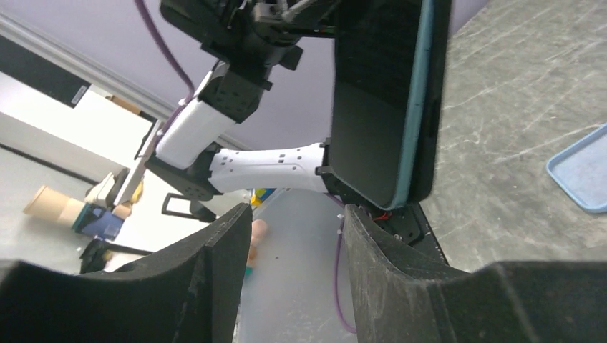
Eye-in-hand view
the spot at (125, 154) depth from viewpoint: 2.90 meters
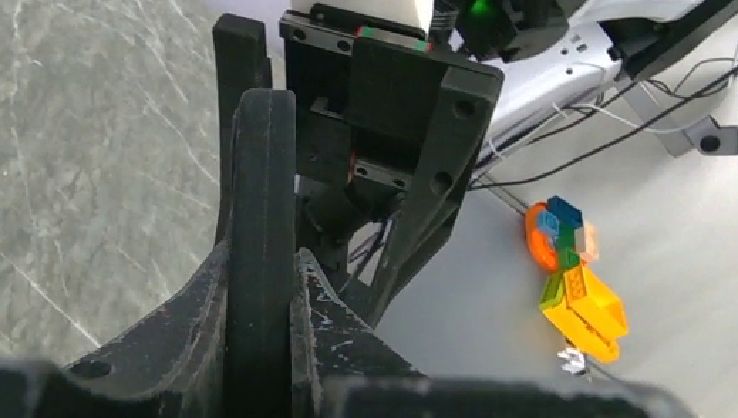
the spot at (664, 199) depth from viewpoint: 1.28 meters
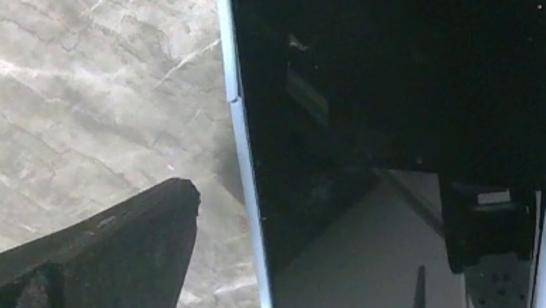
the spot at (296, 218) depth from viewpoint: 0.16 meters
